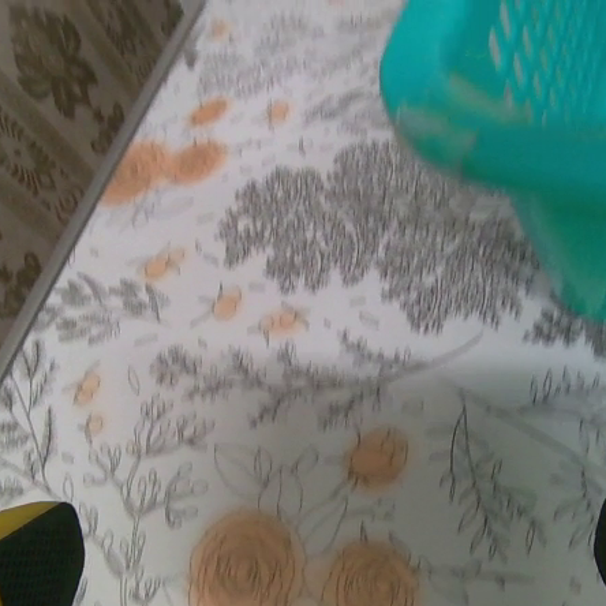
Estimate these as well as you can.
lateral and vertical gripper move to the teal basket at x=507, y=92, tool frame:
right 4.2 centimeters, up 6.7 centimeters
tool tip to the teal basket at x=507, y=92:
10.9 centimeters
